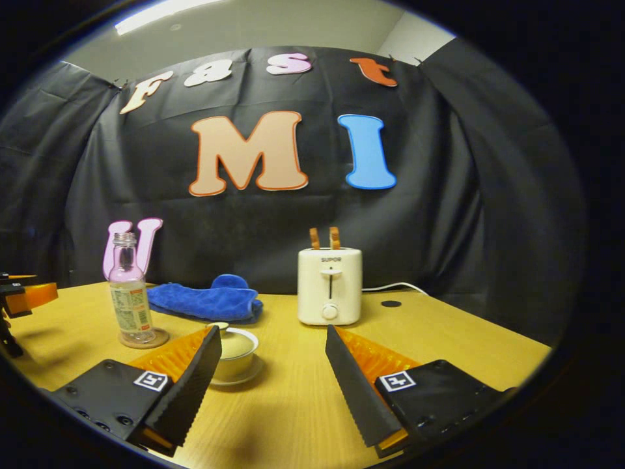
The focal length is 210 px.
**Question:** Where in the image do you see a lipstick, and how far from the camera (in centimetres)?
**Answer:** Can't see any lipstick

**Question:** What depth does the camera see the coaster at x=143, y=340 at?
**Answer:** ~21.5 cm

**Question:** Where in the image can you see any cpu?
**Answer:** Not found

